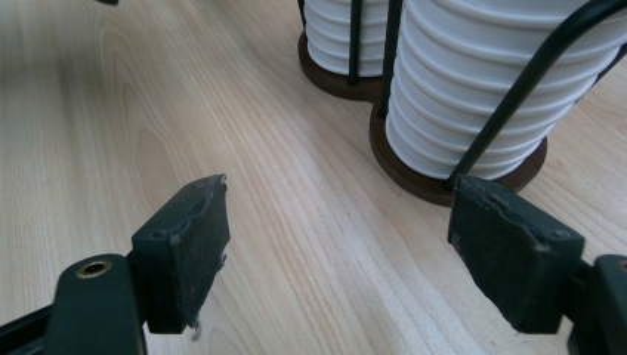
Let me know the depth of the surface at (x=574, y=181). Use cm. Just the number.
19.1
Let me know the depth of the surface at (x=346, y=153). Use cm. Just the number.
21.5
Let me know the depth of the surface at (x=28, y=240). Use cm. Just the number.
20.2
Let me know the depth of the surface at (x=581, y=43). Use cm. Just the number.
10.3
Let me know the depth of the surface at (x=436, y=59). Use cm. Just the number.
13.1
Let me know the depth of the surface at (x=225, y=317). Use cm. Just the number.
16.8
